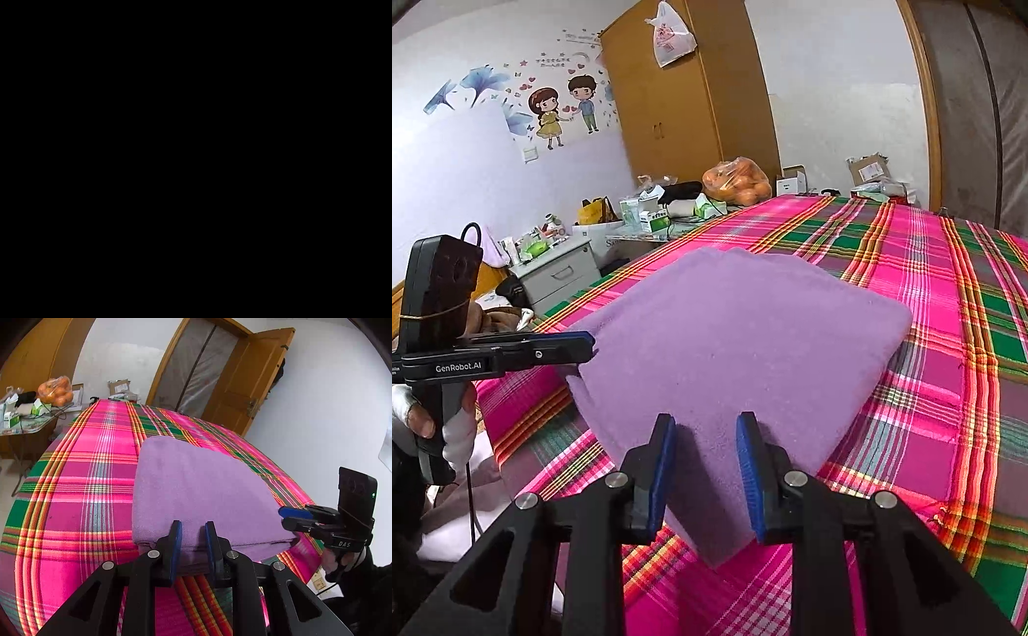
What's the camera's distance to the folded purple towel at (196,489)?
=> 161 mm.
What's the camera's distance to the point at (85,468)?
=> 158 mm.
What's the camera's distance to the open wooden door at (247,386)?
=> 1162 mm.
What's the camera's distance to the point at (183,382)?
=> 1648 mm.
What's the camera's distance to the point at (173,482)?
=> 156 mm.
